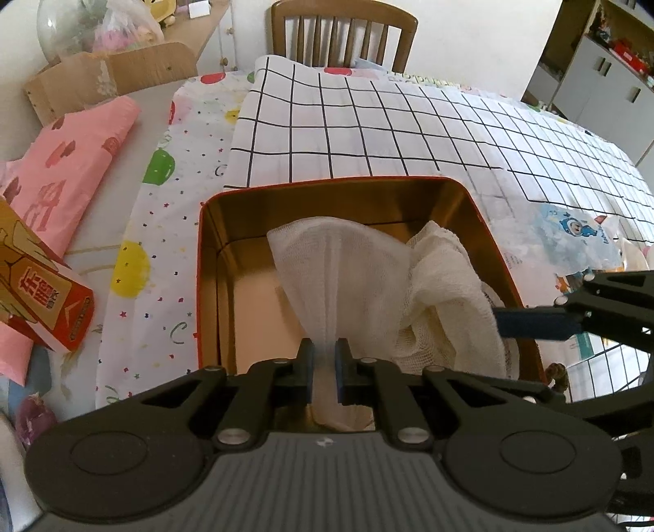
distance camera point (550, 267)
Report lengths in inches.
8.7 in
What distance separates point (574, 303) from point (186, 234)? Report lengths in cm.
28.1 cm
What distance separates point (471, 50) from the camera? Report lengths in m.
0.876 m
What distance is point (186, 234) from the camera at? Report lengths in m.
0.237 m
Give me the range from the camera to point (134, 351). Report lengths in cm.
18.5 cm
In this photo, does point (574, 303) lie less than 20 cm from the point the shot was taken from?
Yes
